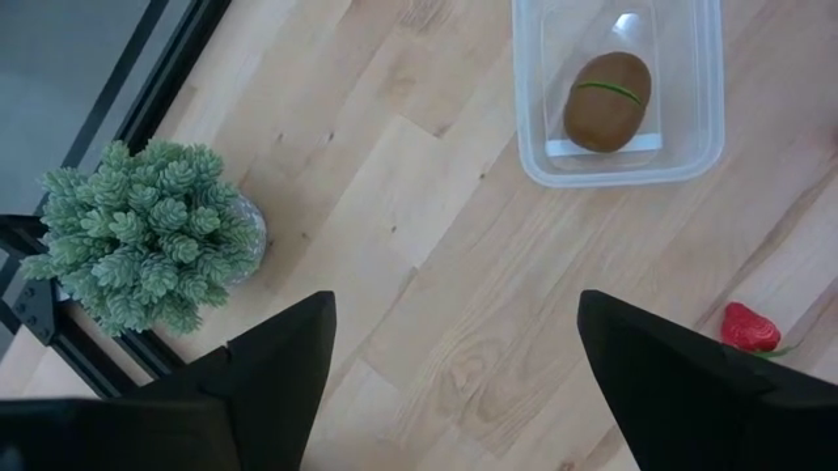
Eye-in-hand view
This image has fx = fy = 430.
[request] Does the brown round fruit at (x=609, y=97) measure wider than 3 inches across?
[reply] no
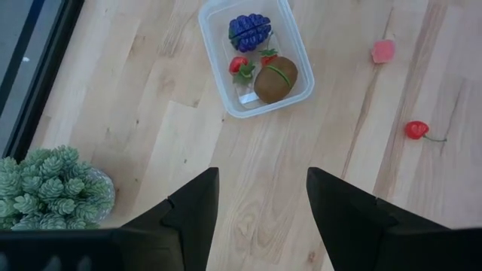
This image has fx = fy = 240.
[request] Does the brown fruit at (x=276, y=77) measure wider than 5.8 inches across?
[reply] no
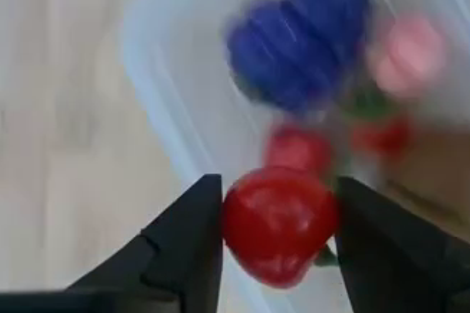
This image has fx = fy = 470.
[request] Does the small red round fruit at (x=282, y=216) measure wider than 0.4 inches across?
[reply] yes
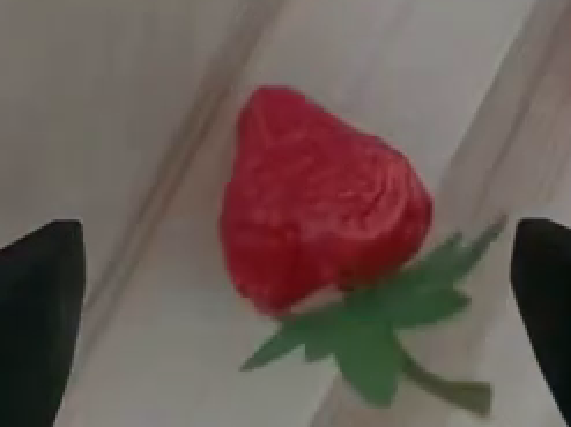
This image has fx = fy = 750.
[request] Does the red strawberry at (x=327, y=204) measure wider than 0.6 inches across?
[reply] yes
